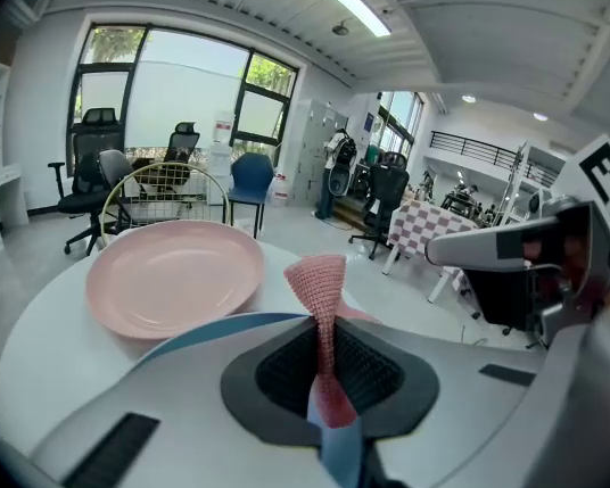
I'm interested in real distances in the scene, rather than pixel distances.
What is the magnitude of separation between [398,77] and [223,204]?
134.05 inches

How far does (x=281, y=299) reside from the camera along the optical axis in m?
0.24

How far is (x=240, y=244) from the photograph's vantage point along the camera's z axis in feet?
0.98

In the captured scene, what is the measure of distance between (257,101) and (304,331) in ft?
11.23

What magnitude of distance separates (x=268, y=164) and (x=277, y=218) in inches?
32.10

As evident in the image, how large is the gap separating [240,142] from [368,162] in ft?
10.35

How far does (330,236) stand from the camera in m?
2.16

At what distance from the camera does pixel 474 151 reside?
4.11 m

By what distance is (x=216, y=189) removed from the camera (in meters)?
2.21

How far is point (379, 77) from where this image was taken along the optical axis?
2.19m

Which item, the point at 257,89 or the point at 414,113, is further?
the point at 414,113

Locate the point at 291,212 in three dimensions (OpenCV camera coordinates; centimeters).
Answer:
(-21.0, -50.0, 268.4)

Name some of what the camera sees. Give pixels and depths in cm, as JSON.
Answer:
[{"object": "cloth", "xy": [318, 283], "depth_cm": 9.3}, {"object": "blue plate", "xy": [212, 331], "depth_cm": 14.0}, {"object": "pink plate", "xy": [172, 273], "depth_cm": 23.2}]

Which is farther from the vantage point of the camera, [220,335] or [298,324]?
[220,335]

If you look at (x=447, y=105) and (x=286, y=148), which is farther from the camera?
(x=447, y=105)

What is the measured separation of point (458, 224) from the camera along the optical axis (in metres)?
1.02

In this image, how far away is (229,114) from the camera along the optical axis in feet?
6.09

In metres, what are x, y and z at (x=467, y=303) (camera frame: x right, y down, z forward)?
(1.651, 0.653, 1.304)
